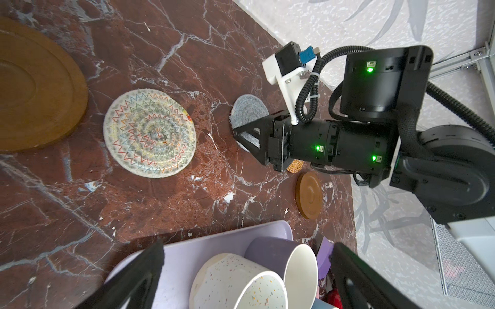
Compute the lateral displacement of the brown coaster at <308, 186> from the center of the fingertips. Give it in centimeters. Right by 16.1 cm.
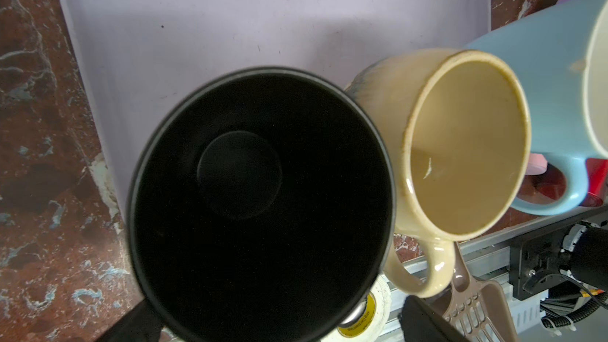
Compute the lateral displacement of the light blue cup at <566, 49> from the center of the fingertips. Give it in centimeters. Right by 13.6 cm.
